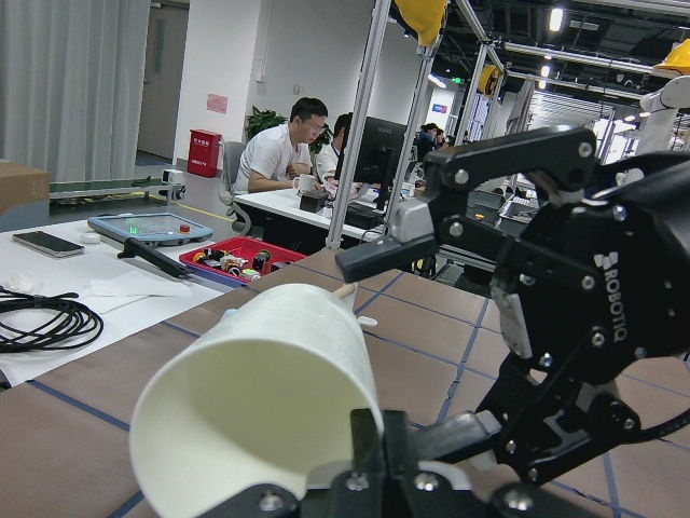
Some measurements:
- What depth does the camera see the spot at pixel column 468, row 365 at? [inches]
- 36.8 in.
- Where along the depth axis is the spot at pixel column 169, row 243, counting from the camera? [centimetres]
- 137.7 cm.
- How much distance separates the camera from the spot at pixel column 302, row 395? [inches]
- 8.7 in.
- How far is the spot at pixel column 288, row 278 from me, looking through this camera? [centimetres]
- 115.5 cm.
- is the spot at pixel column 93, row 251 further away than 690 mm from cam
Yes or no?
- Yes.
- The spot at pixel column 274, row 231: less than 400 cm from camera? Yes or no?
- Yes.
